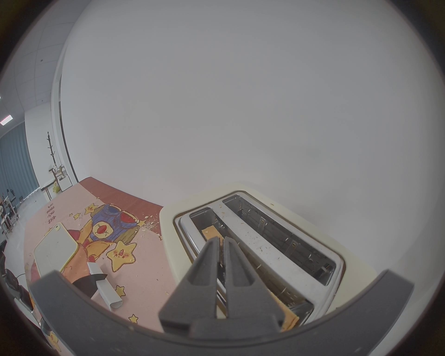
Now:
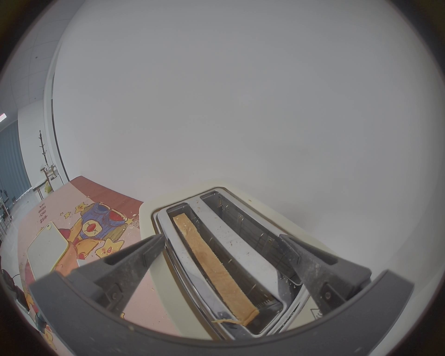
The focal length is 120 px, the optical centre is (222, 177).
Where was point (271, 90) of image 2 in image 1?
[290, 93]
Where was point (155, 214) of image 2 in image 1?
[177, 219]
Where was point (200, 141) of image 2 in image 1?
[217, 143]
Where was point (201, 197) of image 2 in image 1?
[224, 201]
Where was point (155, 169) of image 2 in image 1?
[169, 171]
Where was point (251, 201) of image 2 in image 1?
[274, 205]
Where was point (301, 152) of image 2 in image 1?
[319, 155]
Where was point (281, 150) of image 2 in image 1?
[300, 153]
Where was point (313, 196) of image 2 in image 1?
[329, 199]
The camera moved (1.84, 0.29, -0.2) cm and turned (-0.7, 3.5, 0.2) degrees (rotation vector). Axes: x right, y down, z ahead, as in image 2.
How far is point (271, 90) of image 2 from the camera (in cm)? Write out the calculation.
In image 1: (290, 93)
Lens distortion: too large to triangulate
Depth by eye ≈ 14.9 cm
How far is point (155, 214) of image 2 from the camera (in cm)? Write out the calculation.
In image 1: (177, 219)
Lens distortion: too large to triangulate
Depth by eye ≈ 11.6 cm
